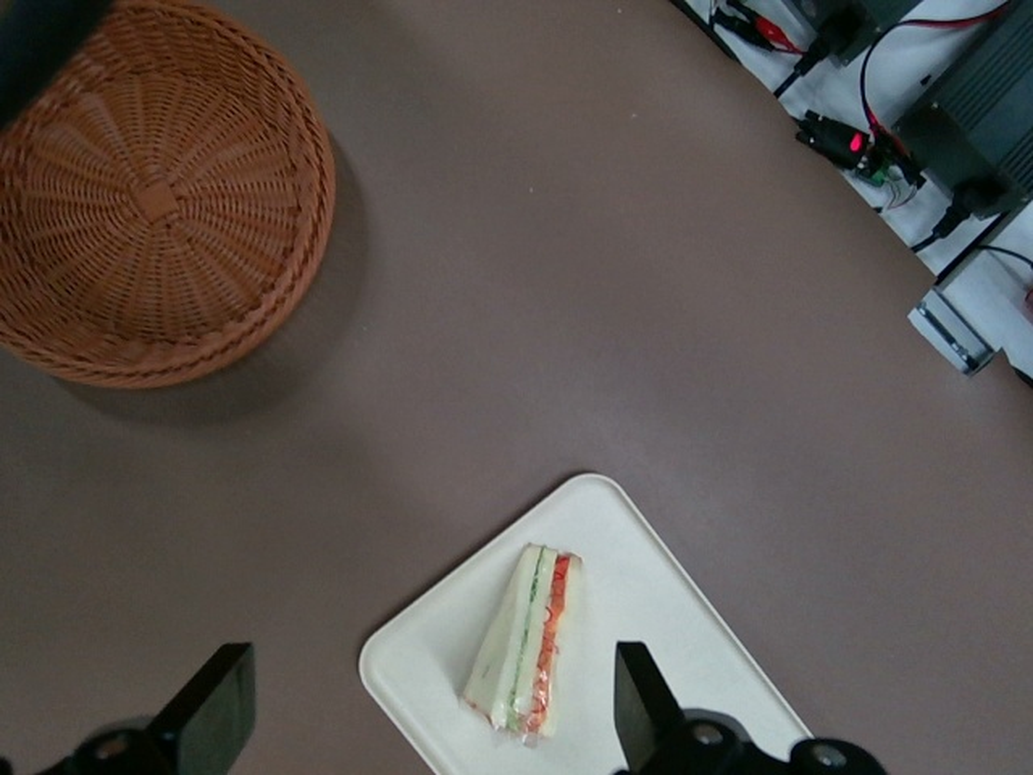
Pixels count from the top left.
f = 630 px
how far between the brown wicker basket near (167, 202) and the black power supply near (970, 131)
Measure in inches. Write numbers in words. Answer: twenty-five inches
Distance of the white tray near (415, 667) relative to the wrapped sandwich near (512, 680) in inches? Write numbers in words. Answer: three inches
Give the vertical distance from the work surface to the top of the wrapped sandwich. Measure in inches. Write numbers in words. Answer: two inches
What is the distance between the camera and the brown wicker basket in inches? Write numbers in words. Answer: nineteen inches
